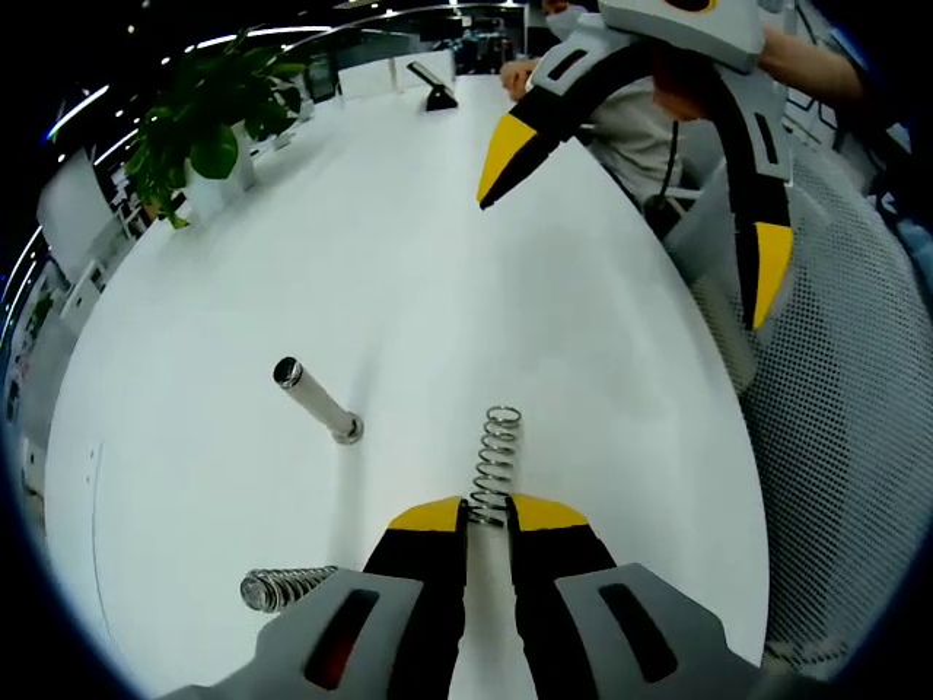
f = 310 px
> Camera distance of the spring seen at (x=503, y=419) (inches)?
about 5.8 in
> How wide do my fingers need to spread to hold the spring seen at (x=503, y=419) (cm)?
about 1.7 cm
